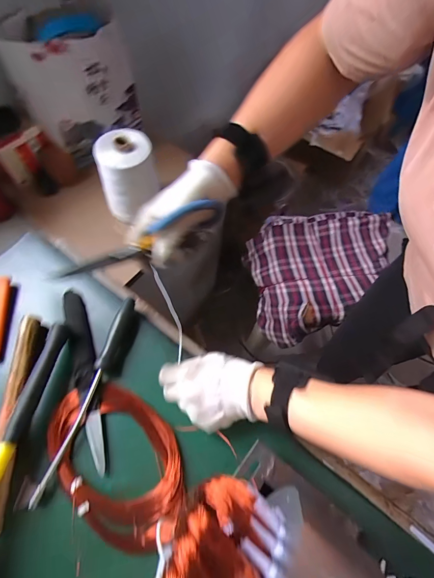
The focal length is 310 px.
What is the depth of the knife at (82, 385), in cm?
38.2
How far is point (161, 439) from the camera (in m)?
0.344
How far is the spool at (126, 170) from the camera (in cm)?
62.2
